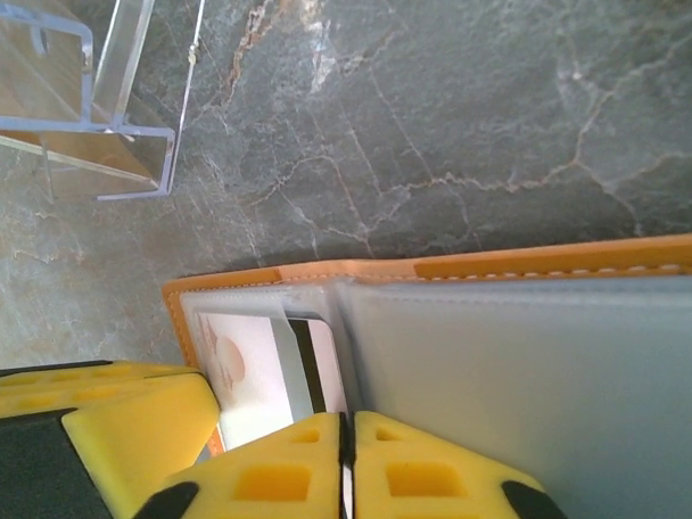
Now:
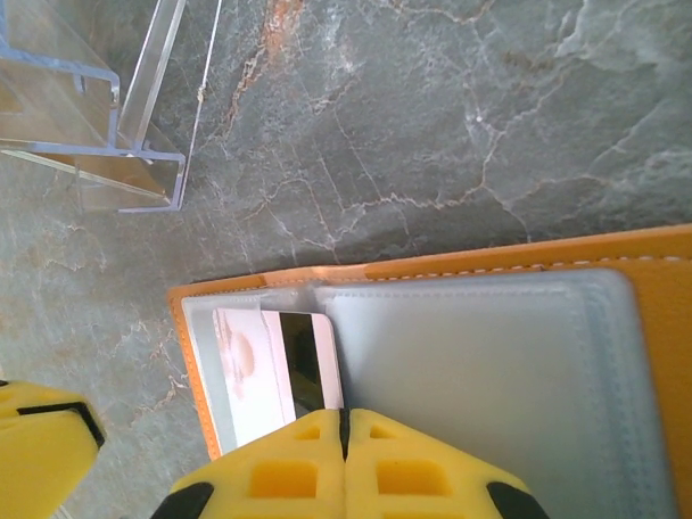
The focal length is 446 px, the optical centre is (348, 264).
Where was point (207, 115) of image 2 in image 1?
[201, 80]
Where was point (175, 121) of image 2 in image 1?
[160, 88]
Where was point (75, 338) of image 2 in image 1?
[52, 334]
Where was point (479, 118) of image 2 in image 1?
[577, 75]
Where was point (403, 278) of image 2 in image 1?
[466, 277]
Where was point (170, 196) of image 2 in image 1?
[157, 178]
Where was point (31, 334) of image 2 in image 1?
[2, 328]
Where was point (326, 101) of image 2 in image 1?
[359, 59]
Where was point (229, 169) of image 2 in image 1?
[230, 145]
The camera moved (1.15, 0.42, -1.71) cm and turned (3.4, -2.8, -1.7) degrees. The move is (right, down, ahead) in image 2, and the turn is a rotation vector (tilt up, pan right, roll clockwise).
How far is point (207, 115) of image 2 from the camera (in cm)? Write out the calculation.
Match in image 1: (201, 80)
Lens distortion: small
With the camera's turn undone = (201, 80) rotated by (-3.4, 2.8, 1.7) degrees = (233, 109)
Shift in x = 233 - 207 = 26 px
Pixels from centre = 233 - 348 = -115 px
Depth = (focal length * move right - pixels from centre * move ahead) / shift = (446 * 1.15 - (-115) * (-1.71)) / 26 = (512.9 - 196.65) / 26 = 316.25 / 26 = 12.2 cm
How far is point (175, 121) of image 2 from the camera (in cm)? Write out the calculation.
Match in image 1: (160, 88)
Lens distortion: small
With the camera's turn undone = (160, 88) rotated by (-3.4, 2.8, 1.7) degrees = (194, 116)
Shift in x = 194 - 175 = 19 px
Pixels from centre = 194 - 348 = -154 px
Depth = (focal length * move right - pixels from centre * move ahead) / shift = (446 * 1.15 - (-154) * (-1.71)) / 19 = (512.9 - 263.34) / 19 = 249.56 / 19 = 13.1 cm
